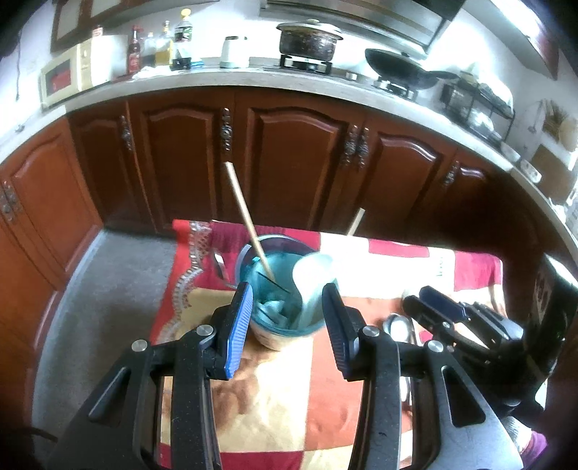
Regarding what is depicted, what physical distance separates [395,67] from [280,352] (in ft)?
3.12

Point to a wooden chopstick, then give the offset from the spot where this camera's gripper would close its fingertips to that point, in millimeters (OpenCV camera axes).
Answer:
[248, 224], offset (-40, -48, 109)

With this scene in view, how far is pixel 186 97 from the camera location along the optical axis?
0.54 metres

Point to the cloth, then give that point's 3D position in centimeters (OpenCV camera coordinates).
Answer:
(289, 397), at (0.5, 22.4, 25.4)

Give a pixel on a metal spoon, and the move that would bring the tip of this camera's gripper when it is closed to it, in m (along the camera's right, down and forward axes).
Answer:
(218, 266), offset (-0.121, 0.019, 0.258)

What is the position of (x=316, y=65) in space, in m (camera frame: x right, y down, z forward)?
(0.122, -0.672, 0.682)

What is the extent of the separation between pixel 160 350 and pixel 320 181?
0.76 m

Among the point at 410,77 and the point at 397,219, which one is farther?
the point at 397,219

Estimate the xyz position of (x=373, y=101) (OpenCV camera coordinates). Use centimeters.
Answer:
(25.6, -39.5, 52.6)

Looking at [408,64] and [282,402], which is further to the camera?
[408,64]

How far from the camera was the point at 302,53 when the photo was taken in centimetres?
58.7

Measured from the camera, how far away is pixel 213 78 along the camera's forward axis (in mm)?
494

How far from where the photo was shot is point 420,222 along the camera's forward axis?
865 mm

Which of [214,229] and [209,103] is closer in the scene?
[214,229]

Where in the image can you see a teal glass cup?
(285,318)

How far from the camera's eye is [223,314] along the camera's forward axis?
0.311 feet

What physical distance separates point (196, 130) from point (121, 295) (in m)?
0.78

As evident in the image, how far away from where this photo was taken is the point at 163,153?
684 mm

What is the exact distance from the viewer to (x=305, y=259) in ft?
0.80

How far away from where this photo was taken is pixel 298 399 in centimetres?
25.3

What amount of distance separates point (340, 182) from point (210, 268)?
560mm
